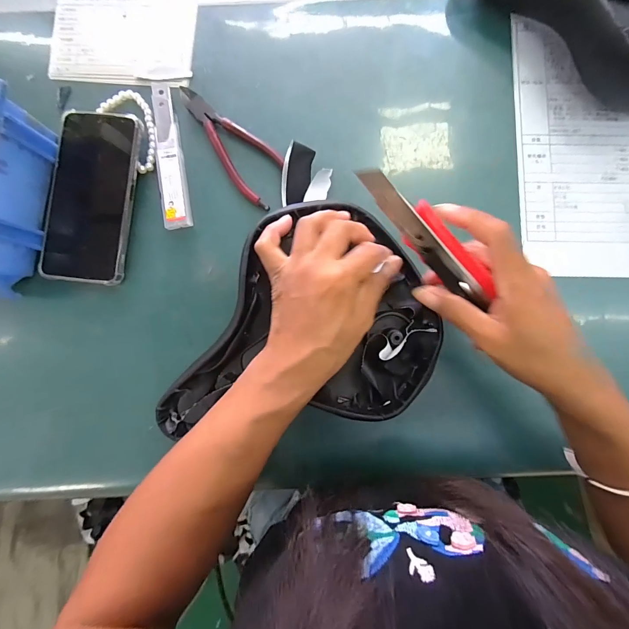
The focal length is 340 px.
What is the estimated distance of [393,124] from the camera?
1.102 ft

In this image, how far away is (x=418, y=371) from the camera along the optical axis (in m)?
0.275

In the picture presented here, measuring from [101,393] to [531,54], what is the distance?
0.596 metres

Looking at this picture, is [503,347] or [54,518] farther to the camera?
[54,518]

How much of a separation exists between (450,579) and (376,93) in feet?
1.296

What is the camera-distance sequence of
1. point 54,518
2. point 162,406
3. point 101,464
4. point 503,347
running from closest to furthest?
point 503,347
point 162,406
point 101,464
point 54,518

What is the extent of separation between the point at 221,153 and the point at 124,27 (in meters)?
0.185

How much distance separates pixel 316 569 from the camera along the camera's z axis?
16.5 cm

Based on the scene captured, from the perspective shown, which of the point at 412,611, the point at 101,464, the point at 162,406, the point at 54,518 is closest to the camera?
the point at 412,611

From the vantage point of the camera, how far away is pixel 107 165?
396 mm

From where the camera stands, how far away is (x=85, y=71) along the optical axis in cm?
34.1

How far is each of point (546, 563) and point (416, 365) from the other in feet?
0.445

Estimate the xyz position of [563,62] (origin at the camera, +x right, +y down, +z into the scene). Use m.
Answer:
(0.266, -0.270, 0.328)

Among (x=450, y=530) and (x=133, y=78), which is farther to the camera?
(x=133, y=78)

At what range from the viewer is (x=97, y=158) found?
1.252 ft

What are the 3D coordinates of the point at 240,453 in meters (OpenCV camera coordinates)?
(-0.048, 0.088, 0.230)

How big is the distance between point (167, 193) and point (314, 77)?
0.200 meters

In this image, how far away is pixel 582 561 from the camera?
0.173 metres

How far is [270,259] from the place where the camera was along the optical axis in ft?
0.834

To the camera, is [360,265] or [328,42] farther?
[328,42]

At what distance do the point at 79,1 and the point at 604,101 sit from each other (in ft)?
1.871

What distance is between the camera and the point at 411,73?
1.090 feet

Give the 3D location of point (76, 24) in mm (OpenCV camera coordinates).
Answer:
(-259, -318, 341)
